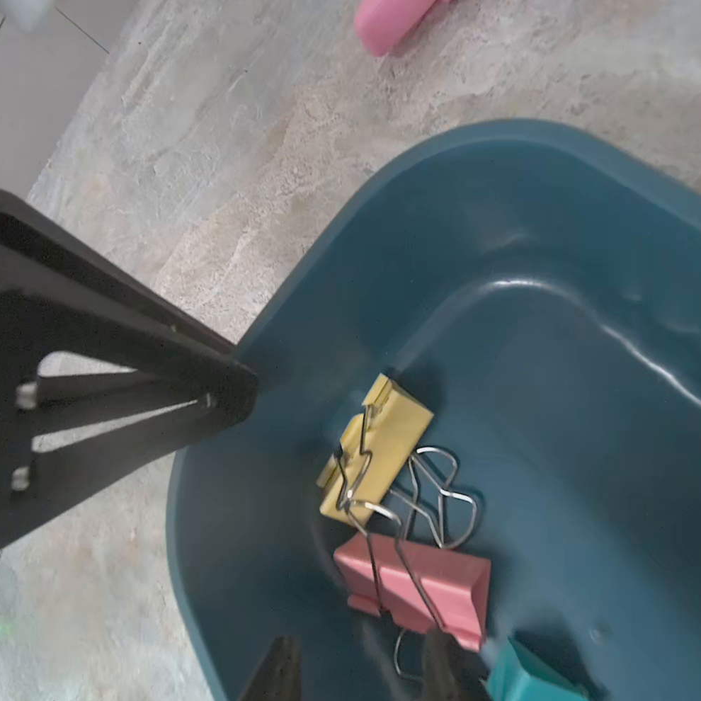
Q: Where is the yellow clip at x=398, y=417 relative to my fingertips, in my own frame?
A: 1.2 cm right / 0.1 cm up / 8.6 cm forward
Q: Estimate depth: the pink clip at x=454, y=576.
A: 15.0 cm
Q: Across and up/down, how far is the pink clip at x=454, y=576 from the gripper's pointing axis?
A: 2.9 cm right / 3.0 cm down
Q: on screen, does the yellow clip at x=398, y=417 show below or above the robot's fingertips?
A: above
